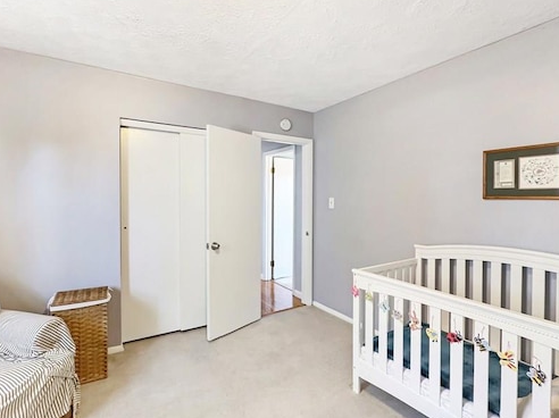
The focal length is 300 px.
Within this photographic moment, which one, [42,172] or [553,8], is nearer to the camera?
[553,8]

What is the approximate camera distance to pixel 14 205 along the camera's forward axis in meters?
2.11

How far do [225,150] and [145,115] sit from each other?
726 mm

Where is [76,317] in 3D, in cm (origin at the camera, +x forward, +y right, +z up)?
(204, -138, -74)

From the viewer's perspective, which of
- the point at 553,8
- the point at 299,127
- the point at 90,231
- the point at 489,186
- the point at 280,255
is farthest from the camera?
the point at 280,255

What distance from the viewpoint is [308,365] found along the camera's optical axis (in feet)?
7.58

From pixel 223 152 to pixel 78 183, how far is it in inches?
45.7

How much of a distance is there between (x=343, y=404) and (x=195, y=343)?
1382 millimetres

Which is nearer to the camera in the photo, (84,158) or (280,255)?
(84,158)

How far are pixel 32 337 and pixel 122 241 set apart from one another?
0.98 meters

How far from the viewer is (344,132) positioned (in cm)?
311

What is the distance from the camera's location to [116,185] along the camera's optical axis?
2.45 meters

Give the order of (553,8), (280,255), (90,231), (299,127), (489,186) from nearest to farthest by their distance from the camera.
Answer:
(553,8)
(489,186)
(90,231)
(299,127)
(280,255)

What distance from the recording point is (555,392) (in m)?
1.42

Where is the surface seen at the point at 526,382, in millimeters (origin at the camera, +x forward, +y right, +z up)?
(1504, 1238, -867)

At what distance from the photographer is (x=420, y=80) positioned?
2.38m

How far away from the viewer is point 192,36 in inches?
74.0

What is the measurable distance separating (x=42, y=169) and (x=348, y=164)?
103 inches

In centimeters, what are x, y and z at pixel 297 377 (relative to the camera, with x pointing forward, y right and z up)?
(215, 13, -120)

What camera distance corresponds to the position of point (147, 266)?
269cm

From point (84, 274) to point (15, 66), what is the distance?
1571 mm

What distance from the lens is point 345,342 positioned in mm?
2677

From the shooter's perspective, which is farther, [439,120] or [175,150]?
[175,150]
